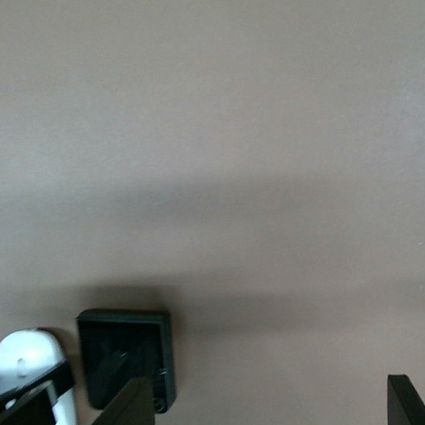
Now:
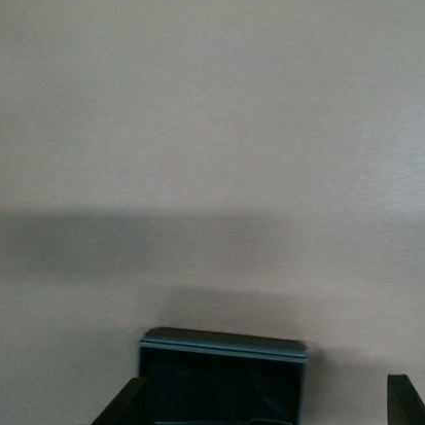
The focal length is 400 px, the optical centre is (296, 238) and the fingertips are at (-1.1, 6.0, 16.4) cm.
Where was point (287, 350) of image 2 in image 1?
[157, 316]
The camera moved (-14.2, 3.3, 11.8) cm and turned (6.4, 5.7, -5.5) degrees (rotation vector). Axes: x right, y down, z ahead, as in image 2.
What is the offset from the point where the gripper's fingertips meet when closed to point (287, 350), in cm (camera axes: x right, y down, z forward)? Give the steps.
In image 1: (157, 316)
Lens distortion: small
With the camera's turn undone = (157, 316) rotated by (-6.4, -5.7, 5.5) degrees = (96, 351)
Disparity in x = 96 - 287 = -191 px
Pixels from centre = 96 - 296 = -200 px
Depth = (focal length * move right - pixels from centre * move ahead) / disparity = (400 * (-14.2) - (-200) * 11.8) / (-191) = (-5680 - (-2360)) / (-191) = -3320 / (-191) = 17.4 cm
Right of the camera = (x - centre x) * depth / focal length = (287 - 296) * 17.4 / 400 = -0.4 cm
Down from the camera = (y - centre y) * depth / focal length = (350 - 238) * 17.4 / 400 = 4.9 cm
From the fingertips = (right, down, depth) - fingertips = (-0.4, 4.9, 17.4) - (-1.1, 6.0, 16.4) = (0.7, -1.1, 1.0) cm
Would closing now pinch that exact spot? maybe
